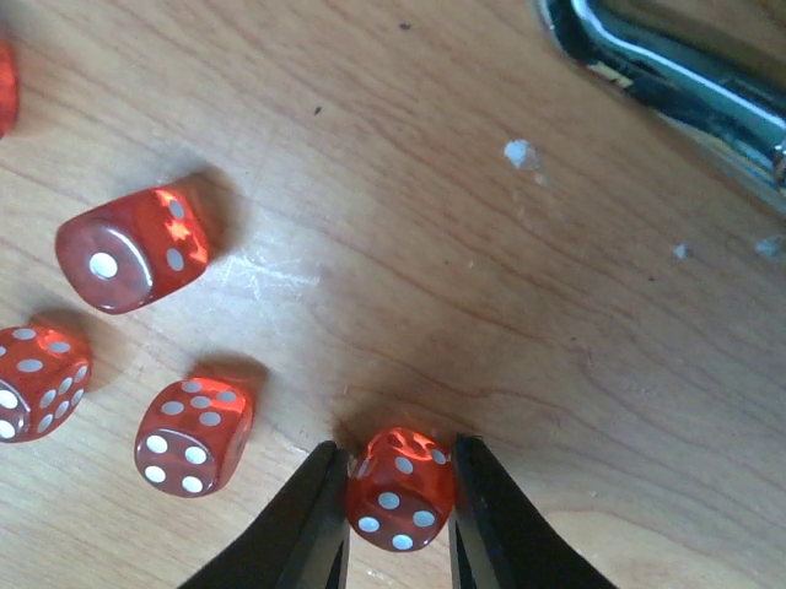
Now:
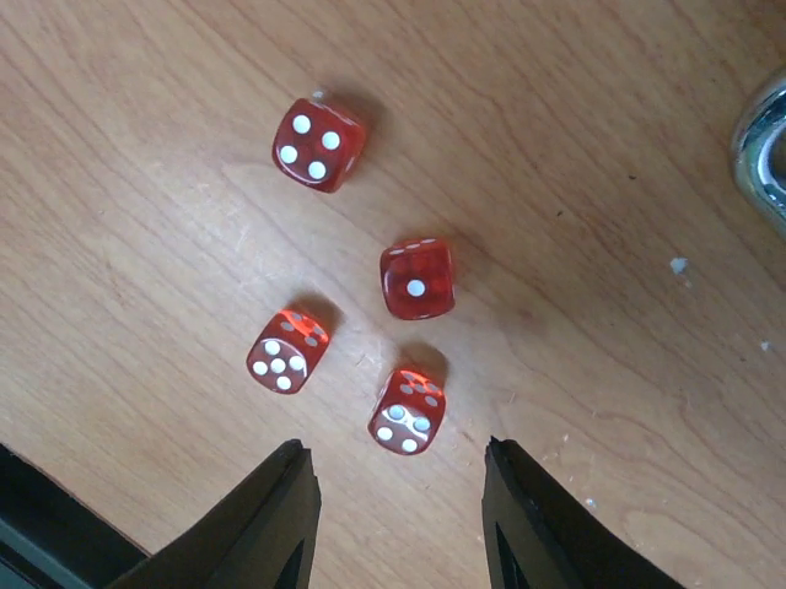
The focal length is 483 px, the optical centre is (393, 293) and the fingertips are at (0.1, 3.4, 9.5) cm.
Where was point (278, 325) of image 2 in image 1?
out of view
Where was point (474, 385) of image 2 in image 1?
[290, 382]
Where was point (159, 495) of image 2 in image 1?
out of view
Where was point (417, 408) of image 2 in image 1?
[186, 433]
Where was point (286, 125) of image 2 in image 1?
out of view
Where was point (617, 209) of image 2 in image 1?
[398, 83]
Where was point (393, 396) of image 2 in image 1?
[151, 422]
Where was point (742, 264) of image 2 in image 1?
[613, 129]
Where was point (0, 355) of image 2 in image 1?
out of view
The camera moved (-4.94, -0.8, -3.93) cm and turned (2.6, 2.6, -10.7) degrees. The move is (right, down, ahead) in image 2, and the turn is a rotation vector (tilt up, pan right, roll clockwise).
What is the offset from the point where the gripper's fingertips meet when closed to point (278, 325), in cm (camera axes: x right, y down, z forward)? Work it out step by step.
Same point in image 1: out of view, so can't triangulate
Estimated depth: about 11.9 cm
Right of the camera = (x - centre x) * depth / focal length = (278 - 393) * 11.9 / 483 = -2.8 cm
Down from the camera = (y - centre y) * depth / focal length = (325 - 293) * 11.9 / 483 = 0.8 cm
From the fingertips = (right, down, depth) - fingertips = (-2.8, 0.8, 11.9) - (0.1, 3.4, 9.5) = (-2.9, -2.6, 2.4) cm
Would closing now pinch that exact spot? no
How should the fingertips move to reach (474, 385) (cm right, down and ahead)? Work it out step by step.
Same point in image 1: (290, 382)
Lens distortion: small
Corrected for the turn = (290, 382) rotated by (-2.6, -2.6, 10.7) degrees = (249, 383)
Shift in x = 249 - 474 = -225 px
Pixels from centre = 249 - 393 = -144 px
Depth = (focal length * move right - pixels from centre * move ahead) / shift = (483 * (-4.94) - (-144) * (-3.93)) / (-225) = (-2386.02 - 565.92) / (-225) = -2951.94 / (-225) = 13.1 cm
Right of the camera = (x - centre x) * depth / focal length = (474 - 393) * 13.1 / 483 = 2.2 cm
Down from the camera = (y - centre y) * depth / focal length = (385 - 293) * 13.1 / 483 = 2.5 cm
From the fingertips = (right, down, depth) - fingertips = (2.2, 2.5, 13.1) - (0.1, 3.4, 9.5) = (2.1, -0.9, 3.6) cm
Would closing now pinch that exact spot? no
